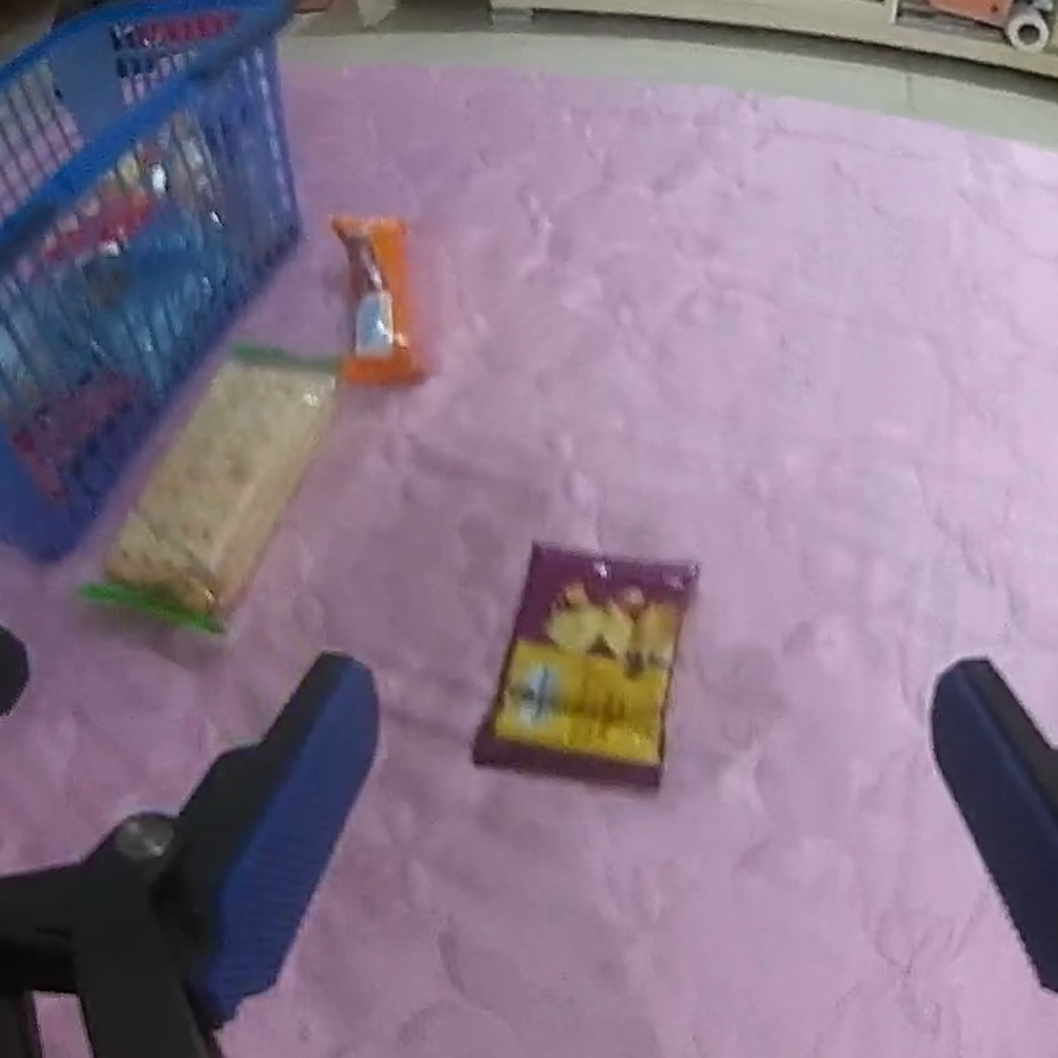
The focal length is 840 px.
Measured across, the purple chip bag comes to 5 centimetres.
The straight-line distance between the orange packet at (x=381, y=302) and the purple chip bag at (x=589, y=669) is 16 centimetres.
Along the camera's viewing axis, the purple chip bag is 22 centimetres out.
